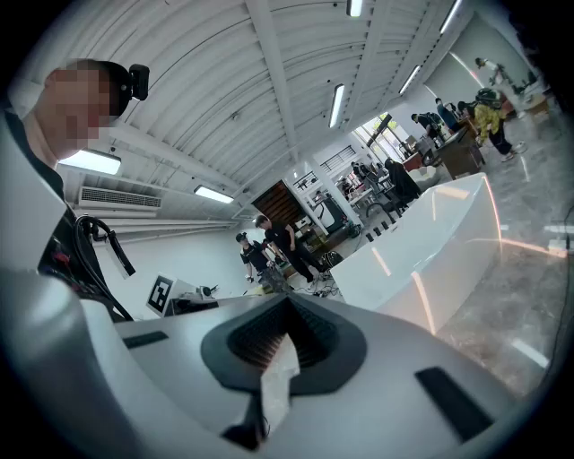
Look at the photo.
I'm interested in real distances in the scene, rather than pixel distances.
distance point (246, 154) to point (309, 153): 2.10 m
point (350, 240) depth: 3.27 m
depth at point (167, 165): 1.44 m
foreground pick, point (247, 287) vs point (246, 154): Point (246, 154)
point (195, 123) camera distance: 1.23 m
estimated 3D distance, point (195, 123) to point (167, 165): 0.72 m
